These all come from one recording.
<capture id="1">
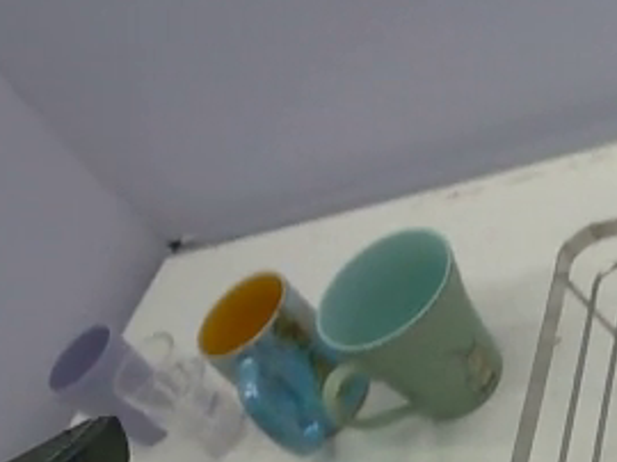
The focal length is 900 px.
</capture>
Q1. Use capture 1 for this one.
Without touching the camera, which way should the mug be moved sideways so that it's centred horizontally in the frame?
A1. Left

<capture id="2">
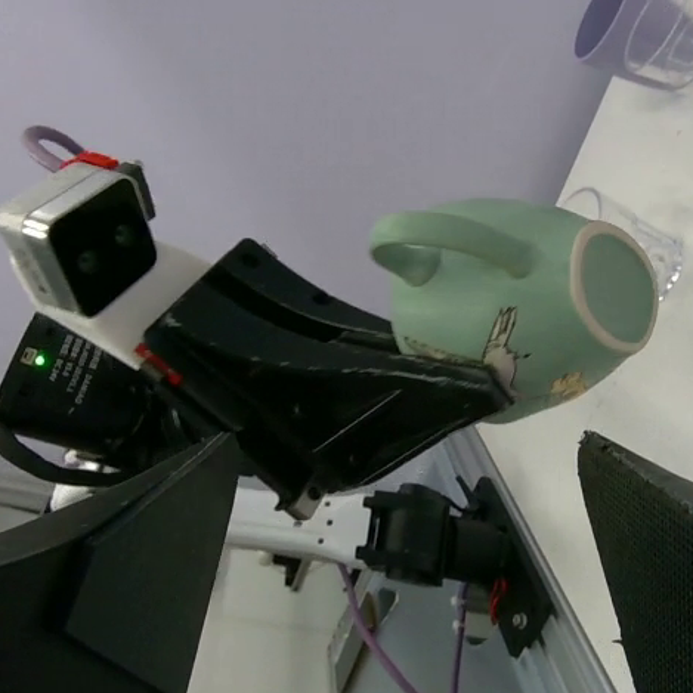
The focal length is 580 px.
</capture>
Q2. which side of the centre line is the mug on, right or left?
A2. Right

